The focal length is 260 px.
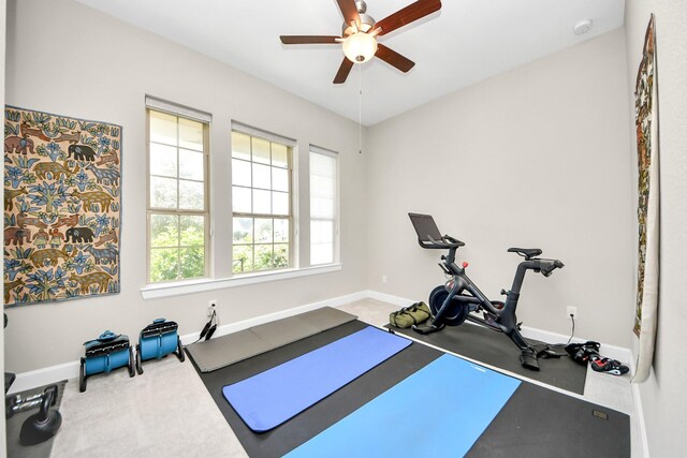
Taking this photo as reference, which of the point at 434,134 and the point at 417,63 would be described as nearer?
the point at 417,63

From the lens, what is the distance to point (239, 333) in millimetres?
3107

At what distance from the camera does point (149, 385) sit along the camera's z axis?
2133 millimetres

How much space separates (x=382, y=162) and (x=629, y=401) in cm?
393

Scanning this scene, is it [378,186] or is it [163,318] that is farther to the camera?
[378,186]

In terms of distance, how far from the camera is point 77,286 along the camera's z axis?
224cm

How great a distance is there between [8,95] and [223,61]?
6.12 ft

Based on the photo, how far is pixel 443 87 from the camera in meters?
3.56

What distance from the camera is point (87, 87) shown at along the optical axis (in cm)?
230

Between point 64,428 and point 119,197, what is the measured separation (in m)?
1.78

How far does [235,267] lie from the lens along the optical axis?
329cm

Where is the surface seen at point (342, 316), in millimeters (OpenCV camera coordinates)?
(-8, 1239, 3648)

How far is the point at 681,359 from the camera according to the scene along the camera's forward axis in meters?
0.82

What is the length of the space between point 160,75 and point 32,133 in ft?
3.87

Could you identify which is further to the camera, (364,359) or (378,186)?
(378,186)

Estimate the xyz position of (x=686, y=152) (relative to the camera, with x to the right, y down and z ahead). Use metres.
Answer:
(1.00, -0.22, 0.76)

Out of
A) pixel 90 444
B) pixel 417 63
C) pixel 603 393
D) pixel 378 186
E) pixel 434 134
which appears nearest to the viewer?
pixel 90 444

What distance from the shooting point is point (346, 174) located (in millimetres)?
4516

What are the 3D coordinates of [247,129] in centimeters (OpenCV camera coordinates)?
(-124, -129, 334)

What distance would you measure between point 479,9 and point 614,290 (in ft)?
9.61

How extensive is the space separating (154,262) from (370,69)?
331cm

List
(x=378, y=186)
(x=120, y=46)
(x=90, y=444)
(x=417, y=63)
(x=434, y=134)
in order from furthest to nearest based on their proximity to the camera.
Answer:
(x=378, y=186) → (x=434, y=134) → (x=417, y=63) → (x=120, y=46) → (x=90, y=444)

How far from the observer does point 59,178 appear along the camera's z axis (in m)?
2.18
